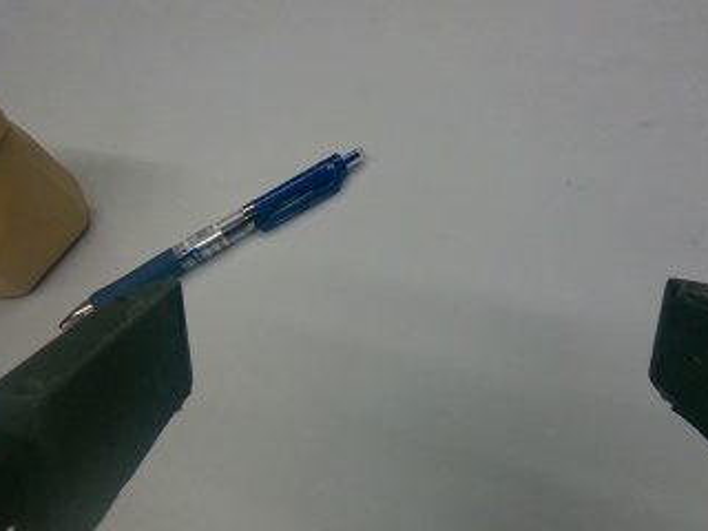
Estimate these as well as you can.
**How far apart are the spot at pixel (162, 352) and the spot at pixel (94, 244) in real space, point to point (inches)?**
The distance is about 7.1 inches.

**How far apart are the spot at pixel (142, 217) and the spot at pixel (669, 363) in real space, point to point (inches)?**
The distance is about 8.9 inches.

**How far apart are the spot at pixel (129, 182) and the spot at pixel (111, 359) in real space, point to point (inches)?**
The distance is about 8.4 inches.

